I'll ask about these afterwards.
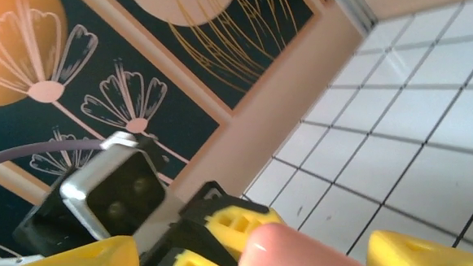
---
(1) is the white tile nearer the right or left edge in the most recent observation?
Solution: Right.
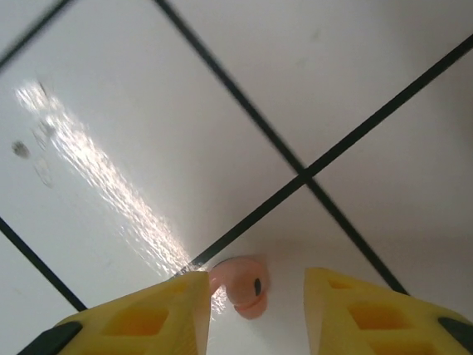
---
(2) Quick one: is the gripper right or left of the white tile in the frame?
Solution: Right.
